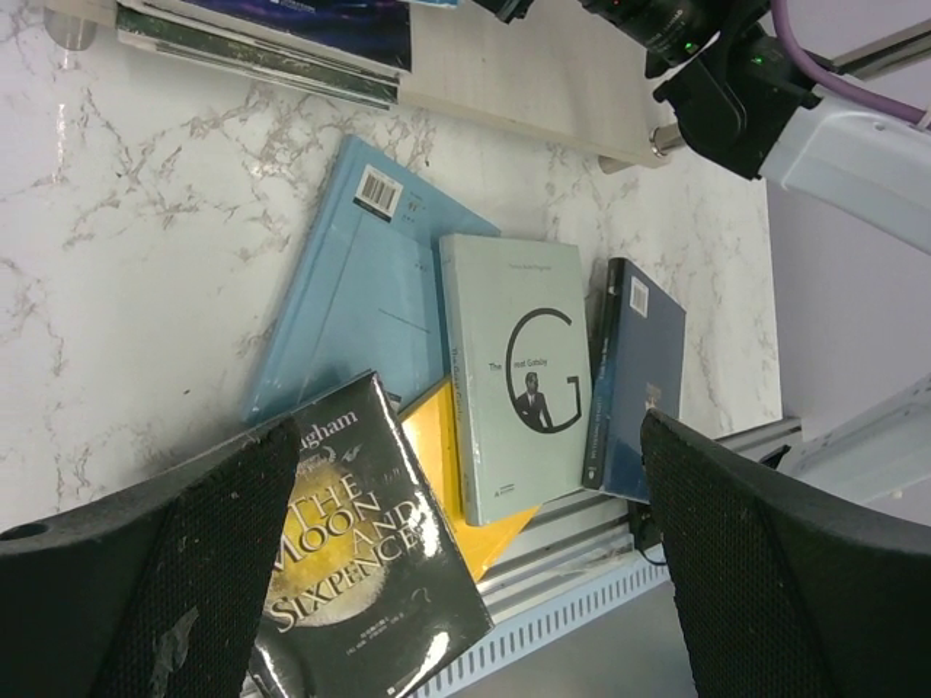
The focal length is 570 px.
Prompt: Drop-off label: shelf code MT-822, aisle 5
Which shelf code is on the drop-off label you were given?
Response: MT-822

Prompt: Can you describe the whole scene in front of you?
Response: Several books lie on a white, marble-patterned surface, some of them overlapping near a metal rail. More books rest on a pale raised shelf, and part of a white and black robotic arm or similar equipment is visible nearby. Two dark gripper fingers reach in from the bottom of the view.

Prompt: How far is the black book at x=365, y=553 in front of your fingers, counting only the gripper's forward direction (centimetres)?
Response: 5.5 cm

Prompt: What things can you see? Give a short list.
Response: Books, a pale shelf, dark gripper fingers, a purple cable, a metal rail

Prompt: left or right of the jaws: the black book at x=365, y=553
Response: Left

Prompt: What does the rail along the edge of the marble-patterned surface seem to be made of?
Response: Metal, probably aluminium

